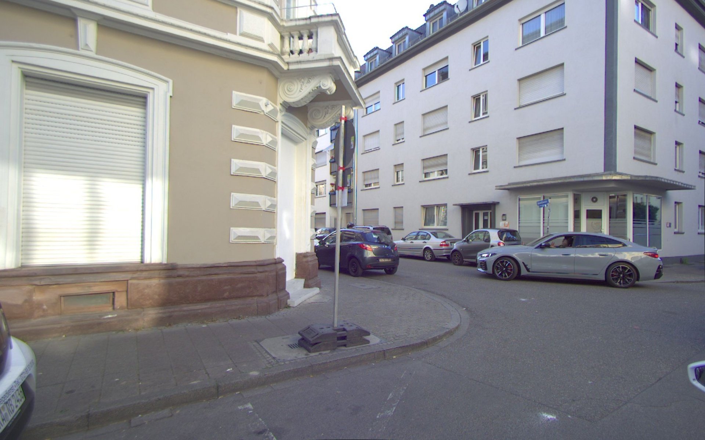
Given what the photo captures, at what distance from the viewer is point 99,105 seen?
520 cm

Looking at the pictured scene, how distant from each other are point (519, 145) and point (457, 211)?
4.64 m

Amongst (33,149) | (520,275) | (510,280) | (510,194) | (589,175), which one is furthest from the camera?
(510,194)

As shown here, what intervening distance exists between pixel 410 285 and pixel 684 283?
26.5 ft

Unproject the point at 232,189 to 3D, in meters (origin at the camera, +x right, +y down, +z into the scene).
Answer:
(-2.02, -0.53, 5.94)

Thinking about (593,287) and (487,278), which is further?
(487,278)

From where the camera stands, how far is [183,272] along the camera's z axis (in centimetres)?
544

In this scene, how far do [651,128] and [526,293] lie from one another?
13.4 m

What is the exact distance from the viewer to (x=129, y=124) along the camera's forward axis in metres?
5.40

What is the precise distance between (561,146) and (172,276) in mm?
15787

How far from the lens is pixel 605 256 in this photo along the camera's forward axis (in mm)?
9836

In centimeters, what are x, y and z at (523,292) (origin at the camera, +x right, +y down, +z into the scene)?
(397, 158, 854)

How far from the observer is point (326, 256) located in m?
12.3

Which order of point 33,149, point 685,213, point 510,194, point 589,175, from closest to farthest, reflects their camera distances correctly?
1. point 33,149
2. point 589,175
3. point 510,194
4. point 685,213

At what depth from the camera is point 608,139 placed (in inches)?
554

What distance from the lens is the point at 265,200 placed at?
628 cm

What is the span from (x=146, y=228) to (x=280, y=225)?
8.95 ft

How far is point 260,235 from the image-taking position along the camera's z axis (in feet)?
20.3

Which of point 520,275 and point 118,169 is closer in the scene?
point 118,169

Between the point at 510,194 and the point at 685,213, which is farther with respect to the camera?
the point at 685,213

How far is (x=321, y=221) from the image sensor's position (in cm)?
3358

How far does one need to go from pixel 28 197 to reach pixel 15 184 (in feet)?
0.64

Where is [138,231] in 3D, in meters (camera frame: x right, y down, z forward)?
(-3.26, 0.13, 5.45)
